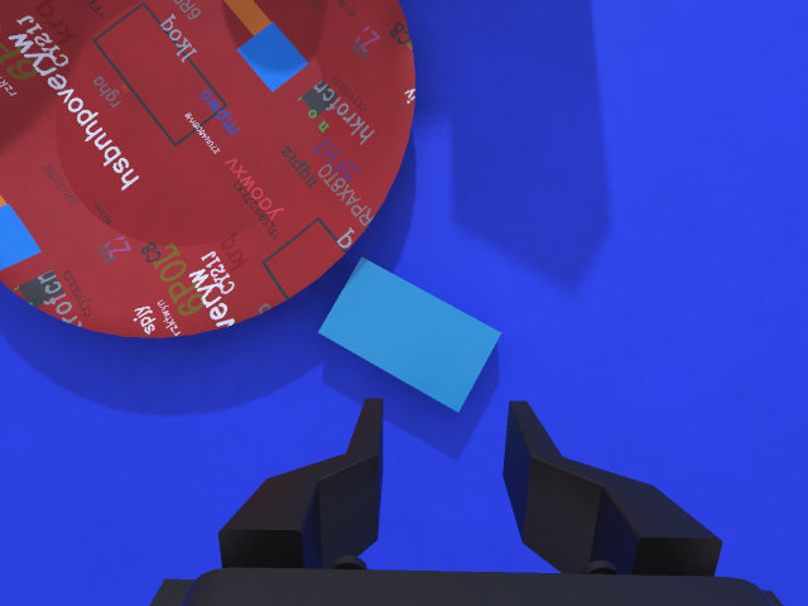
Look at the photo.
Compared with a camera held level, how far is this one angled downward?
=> 82°
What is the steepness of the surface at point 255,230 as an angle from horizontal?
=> 22°
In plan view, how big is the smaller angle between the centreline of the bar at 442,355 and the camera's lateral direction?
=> 29°
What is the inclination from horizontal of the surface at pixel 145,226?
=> 0°
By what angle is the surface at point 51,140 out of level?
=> 21°
